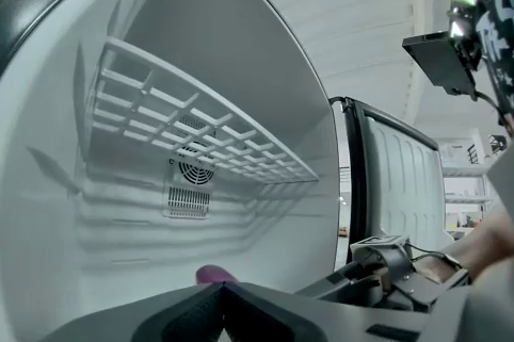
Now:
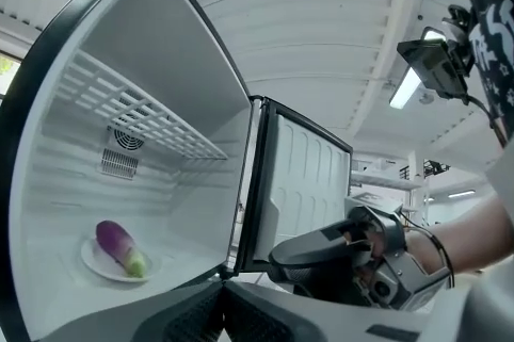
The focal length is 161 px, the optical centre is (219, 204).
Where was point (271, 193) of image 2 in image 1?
[380, 217]
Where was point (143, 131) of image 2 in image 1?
[216, 161]
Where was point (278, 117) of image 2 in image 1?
[369, 121]
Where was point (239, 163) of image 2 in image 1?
[334, 184]
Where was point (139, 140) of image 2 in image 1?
[209, 171]
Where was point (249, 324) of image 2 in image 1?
on the gripper
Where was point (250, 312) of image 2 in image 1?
on the gripper
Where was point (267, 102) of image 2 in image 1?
[351, 104]
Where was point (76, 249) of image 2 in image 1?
hidden
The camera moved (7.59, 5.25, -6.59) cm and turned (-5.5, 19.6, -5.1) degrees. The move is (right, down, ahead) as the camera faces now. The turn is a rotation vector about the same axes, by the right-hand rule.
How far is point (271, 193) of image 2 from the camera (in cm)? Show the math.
In image 1: (380, 217)
Lens distortion: too large to triangulate
Depth ≈ 39.1 cm
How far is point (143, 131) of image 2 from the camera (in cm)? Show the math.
In image 1: (216, 161)
Lens distortion: too large to triangulate
Depth ≈ 30.0 cm
